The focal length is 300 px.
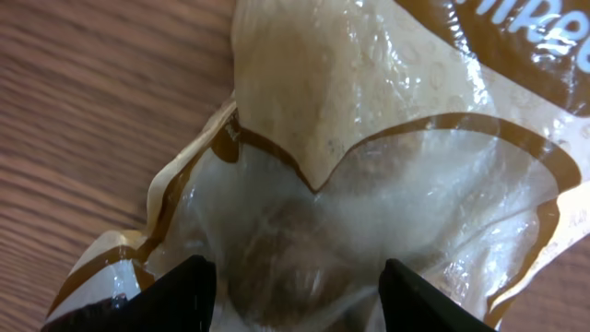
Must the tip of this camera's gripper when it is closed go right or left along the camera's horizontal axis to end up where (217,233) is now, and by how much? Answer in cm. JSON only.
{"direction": "left", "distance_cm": 2.8}

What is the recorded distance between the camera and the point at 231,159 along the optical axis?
0.356 feet

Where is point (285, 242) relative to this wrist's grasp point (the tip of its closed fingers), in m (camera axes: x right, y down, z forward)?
(-0.003, -0.007, 0.010)

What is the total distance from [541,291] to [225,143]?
5.12 inches

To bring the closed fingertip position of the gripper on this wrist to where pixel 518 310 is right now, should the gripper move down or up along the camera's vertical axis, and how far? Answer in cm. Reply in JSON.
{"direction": "down", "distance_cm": 2.1}

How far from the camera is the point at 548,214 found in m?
0.107

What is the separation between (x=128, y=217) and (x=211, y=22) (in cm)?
8.5

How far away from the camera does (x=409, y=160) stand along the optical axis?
101 millimetres

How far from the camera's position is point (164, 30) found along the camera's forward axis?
110 millimetres

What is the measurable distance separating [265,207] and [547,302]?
0.111m

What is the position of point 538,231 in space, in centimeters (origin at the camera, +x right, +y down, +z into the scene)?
(8.8, 2.4, 10.8)

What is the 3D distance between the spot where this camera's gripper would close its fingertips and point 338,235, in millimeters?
21

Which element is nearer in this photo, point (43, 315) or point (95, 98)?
point (95, 98)

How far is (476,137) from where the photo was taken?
10.3 centimetres

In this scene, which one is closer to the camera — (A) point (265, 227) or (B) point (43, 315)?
(A) point (265, 227)

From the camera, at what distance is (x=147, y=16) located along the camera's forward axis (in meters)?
0.110

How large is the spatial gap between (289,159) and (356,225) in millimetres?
33

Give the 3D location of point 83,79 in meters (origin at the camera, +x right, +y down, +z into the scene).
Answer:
(-0.084, -0.034, 0.117)

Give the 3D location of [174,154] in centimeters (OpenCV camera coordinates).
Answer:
(-4.8, -0.5, 11.8)

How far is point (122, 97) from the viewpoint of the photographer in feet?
0.382

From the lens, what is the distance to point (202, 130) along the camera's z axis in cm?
11.4

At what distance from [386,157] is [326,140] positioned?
21mm

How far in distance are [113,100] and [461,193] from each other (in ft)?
0.443

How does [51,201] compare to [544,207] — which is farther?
[51,201]

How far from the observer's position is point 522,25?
0.096 m
